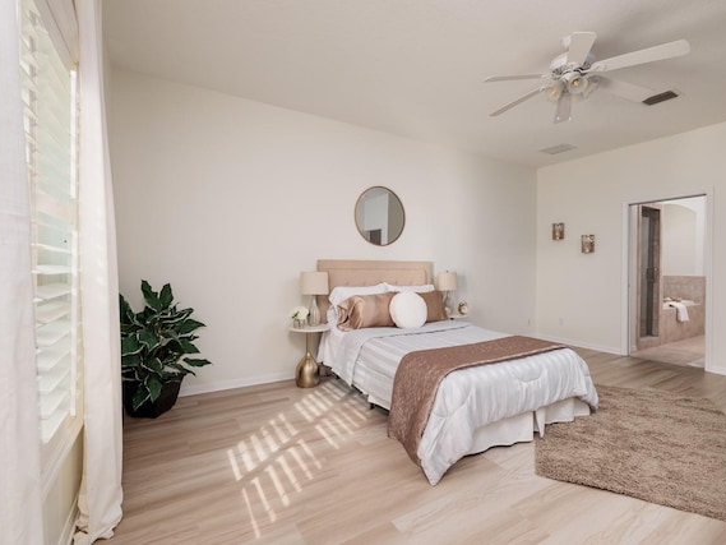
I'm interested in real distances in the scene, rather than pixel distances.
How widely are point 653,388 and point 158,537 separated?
4192mm

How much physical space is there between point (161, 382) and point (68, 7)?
2.35 meters

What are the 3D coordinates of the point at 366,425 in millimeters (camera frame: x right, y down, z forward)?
(34, 1174, 2652)

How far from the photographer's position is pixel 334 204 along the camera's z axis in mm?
3968

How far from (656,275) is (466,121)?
4.01m

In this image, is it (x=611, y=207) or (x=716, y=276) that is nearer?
(x=716, y=276)

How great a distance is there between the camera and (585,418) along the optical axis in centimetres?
268

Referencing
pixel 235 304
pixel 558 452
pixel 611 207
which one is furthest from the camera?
pixel 611 207

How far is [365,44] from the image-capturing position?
2.54 meters

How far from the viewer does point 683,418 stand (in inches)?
106

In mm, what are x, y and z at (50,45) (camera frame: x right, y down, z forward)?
(-1220, -888, 1401)

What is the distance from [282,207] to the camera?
12.1 ft

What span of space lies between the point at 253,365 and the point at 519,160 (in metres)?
4.74

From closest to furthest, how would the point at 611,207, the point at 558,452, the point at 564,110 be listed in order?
the point at 558,452
the point at 564,110
the point at 611,207

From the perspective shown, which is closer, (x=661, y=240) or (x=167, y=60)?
(x=167, y=60)

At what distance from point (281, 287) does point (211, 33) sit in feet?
7.26

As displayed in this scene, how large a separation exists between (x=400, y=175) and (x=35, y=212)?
3.71 m

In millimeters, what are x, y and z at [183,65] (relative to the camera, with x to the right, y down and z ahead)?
(-1489, -1716, 2934)

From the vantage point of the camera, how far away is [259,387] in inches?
136

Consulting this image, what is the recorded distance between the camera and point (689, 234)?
6.48 meters

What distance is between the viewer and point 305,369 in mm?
3458

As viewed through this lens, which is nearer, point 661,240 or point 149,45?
point 149,45

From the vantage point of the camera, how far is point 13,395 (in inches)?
27.5
